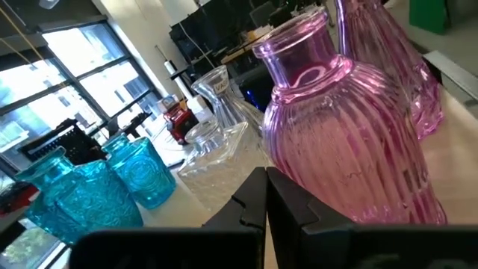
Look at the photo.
Is it wrong to say that the ribbed pink vase at pixel x=340, y=141 sits left of the big teal vase at pixel x=135, y=161 from the camera's point of view?
Answer: Yes
To stop the big teal vase at pixel x=135, y=161 from being pushed sideways into the ribbed pink vase at pixel x=340, y=141, which side of the big teal vase at pixel x=135, y=161 should a stopper go on, left or right, as the camera sees it?
Answer: Right
Suppose a person claims the big teal vase at pixel x=135, y=161 is closer to the lens than the ribbed pink vase at pixel x=340, y=141. Is that person right or wrong?
Answer: Wrong
